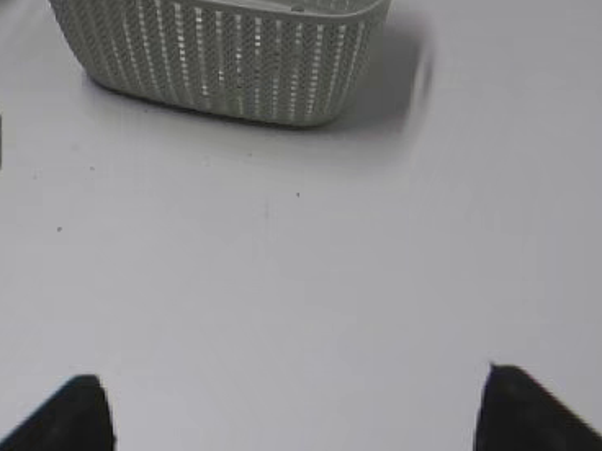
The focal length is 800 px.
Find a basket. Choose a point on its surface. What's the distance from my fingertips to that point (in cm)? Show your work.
Where the fingertips would meet: pixel (300, 436), depth: about 12.1 cm
Basket: pixel (223, 4), depth: about 41.6 cm
Forward = object depth - fingertip depth = 41.6 - 12.1 = 29.5 cm
Right of the fingertips: about -4.3 cm
Down from the fingertips: about -16.2 cm
Total distance = sqrt(forward^2 + right^2 + down^2) = sqrt(29.5^2 + (-4.3)^2 + (-16.2)^2) = 33.9 cm
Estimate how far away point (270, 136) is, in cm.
48.7
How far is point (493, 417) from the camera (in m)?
0.111
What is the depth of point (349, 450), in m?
0.360
